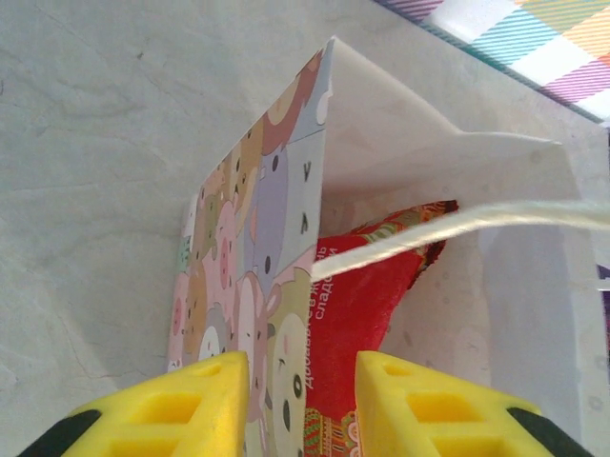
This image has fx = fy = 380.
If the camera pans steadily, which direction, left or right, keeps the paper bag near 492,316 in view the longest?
Right

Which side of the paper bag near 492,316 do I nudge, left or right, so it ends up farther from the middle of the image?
Left

